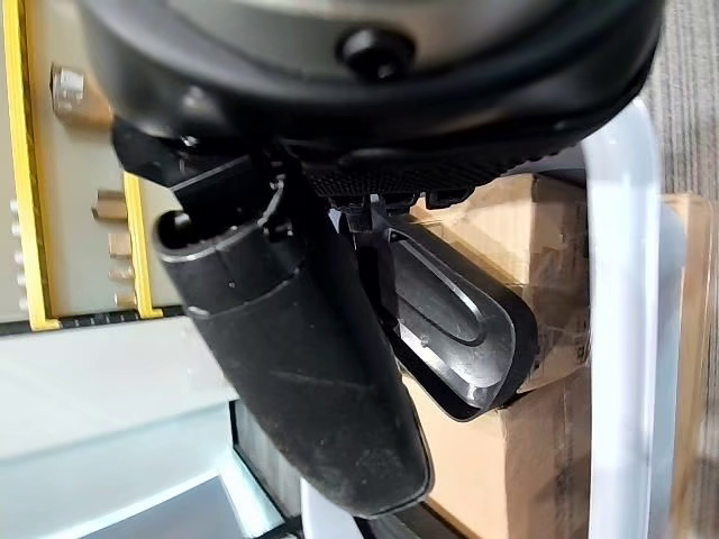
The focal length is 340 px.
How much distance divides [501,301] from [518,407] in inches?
4.13

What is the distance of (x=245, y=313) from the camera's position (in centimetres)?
6.3

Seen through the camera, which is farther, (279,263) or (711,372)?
(711,372)

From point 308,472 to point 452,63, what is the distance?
0.285ft

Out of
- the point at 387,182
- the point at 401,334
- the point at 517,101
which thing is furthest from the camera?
the point at 401,334

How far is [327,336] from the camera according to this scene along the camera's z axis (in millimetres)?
68

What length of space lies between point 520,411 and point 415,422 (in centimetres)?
27.2

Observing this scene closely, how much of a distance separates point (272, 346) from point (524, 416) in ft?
1.041

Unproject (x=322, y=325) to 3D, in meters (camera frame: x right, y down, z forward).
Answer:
(-0.007, 0.009, 0.068)

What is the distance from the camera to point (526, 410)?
1.021ft

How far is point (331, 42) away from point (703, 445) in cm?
66.7

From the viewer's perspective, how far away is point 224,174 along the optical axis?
0.058 meters

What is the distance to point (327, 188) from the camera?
0.071 metres

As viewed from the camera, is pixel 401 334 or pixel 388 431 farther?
pixel 401 334

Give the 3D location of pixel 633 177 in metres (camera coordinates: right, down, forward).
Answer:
(0.140, -0.052, 0.174)

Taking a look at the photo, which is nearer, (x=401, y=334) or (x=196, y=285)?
(x=196, y=285)

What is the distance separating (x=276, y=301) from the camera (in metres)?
0.064

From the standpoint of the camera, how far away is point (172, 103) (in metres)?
0.048

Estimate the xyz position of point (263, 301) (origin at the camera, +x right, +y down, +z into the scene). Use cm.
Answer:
(-1.8, 0.4, 6.3)

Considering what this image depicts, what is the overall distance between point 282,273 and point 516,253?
0.276m

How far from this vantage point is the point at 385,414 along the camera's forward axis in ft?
0.251

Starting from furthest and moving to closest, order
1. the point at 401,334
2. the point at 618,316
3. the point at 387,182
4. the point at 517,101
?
the point at 401,334 → the point at 618,316 → the point at 387,182 → the point at 517,101

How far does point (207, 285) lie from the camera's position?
0.060m
